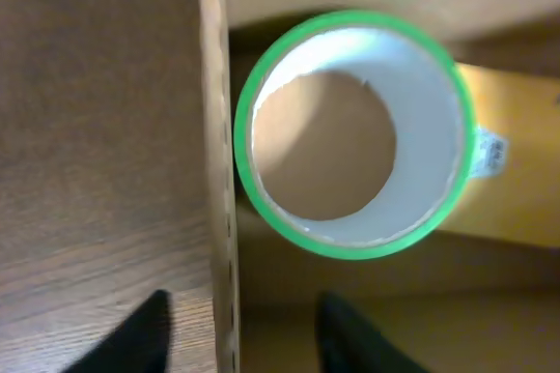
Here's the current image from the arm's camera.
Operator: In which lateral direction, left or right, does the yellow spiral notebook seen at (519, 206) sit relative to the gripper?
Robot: right
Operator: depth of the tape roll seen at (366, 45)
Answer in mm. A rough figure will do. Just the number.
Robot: 128
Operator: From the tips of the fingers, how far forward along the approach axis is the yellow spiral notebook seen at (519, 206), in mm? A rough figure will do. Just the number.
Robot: 70
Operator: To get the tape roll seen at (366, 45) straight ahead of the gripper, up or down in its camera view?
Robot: up
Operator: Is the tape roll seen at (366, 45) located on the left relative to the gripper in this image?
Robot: nope
